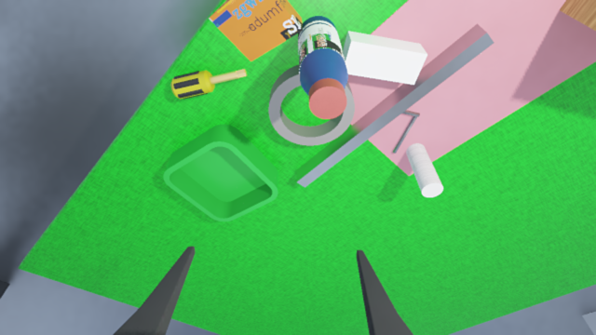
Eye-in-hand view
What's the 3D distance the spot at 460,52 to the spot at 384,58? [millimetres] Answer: 82
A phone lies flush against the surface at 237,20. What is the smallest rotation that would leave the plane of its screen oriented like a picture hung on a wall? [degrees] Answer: 65
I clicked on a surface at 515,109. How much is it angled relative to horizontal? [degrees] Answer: 5
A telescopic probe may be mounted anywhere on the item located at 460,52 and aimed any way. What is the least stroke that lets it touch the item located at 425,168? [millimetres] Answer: 71
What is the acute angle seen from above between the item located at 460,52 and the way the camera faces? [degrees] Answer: 44
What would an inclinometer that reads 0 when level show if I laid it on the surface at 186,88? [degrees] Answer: 9
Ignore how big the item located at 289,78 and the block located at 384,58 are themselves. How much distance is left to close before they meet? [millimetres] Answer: 10
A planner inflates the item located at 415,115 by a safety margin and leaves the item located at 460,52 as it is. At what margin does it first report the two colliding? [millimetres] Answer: 10
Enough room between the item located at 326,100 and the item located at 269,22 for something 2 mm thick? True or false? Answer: True.
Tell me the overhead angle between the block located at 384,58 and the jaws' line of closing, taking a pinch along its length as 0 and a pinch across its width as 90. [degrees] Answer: 10
